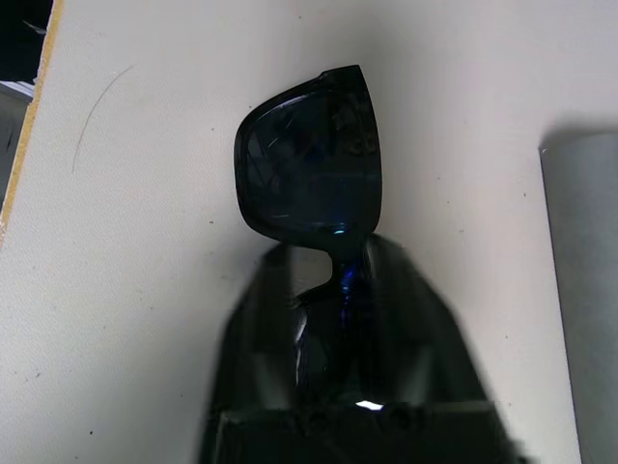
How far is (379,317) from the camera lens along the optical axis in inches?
3.65

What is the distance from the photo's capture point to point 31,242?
13.0 centimetres

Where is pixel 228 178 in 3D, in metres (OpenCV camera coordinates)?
(-0.029, -0.021, 0.148)

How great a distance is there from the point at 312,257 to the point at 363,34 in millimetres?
106

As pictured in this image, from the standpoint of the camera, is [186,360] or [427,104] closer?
[186,360]

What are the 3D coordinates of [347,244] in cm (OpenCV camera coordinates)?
(1.4, 0.4, 12.4)

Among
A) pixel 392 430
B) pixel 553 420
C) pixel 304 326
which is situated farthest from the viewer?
pixel 553 420

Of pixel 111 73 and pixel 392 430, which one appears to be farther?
pixel 111 73

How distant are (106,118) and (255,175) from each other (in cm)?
6.3

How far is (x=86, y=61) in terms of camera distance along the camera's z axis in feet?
0.472

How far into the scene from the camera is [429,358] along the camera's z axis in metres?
0.080

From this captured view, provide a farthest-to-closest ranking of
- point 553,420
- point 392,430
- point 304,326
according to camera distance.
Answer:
point 553,420 > point 304,326 > point 392,430

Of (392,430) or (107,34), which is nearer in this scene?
(392,430)

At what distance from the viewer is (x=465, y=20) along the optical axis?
0.598 ft

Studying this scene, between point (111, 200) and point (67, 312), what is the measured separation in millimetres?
42

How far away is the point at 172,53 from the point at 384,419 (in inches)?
5.90

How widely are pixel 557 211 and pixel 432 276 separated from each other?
0.066m

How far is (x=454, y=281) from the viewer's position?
163 millimetres

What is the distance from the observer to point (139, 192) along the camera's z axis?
0.141 metres

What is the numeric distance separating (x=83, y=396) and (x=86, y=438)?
1.3cm

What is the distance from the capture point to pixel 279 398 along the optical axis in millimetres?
76

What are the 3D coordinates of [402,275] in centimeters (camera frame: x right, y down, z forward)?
(2.7, 1.2, 10.4)

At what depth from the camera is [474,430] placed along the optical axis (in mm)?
60
